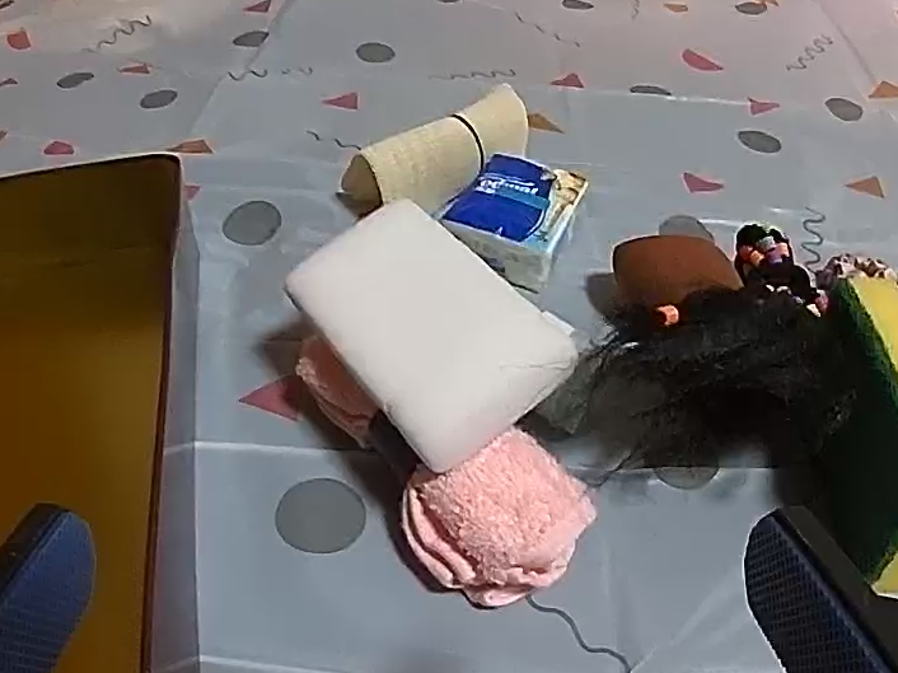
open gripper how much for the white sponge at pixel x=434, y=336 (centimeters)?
Around 5.6 centimeters, I'd say.
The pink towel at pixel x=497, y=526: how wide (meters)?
roughly 0.055 meters
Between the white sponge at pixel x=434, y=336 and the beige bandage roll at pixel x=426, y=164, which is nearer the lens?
The white sponge sits closer.
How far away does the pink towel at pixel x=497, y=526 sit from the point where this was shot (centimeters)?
The depth is 22.1 centimeters.
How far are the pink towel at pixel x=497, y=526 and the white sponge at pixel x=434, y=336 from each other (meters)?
My estimate is 0.062 meters.
